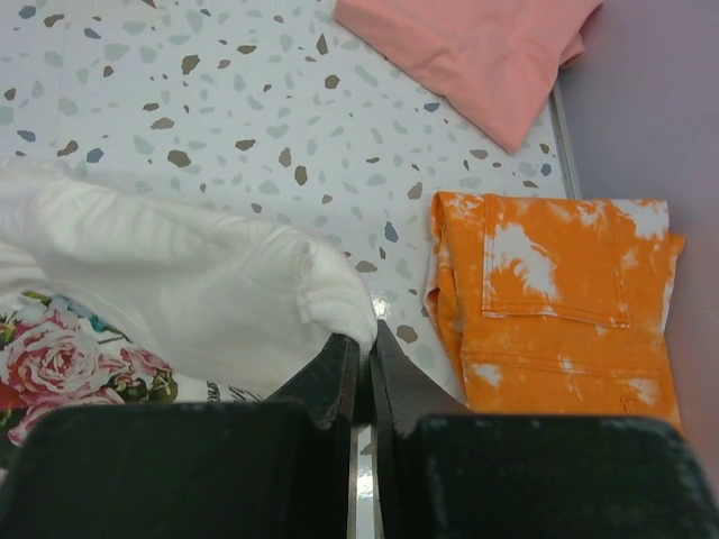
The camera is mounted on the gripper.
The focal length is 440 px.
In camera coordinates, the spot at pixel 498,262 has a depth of 39.3 cm.
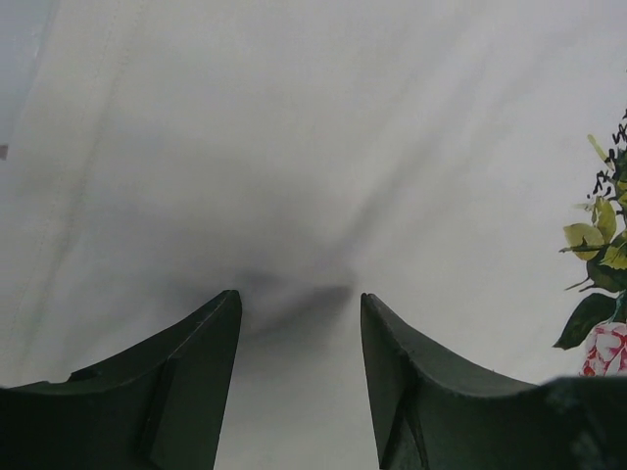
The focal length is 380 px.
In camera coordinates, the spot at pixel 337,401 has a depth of 17.5 cm.
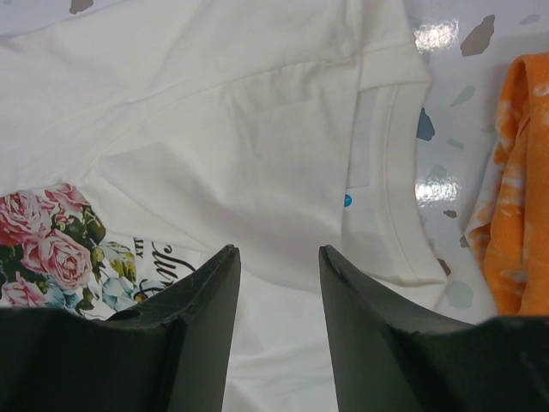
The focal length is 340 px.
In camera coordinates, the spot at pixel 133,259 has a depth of 28.6 cm.
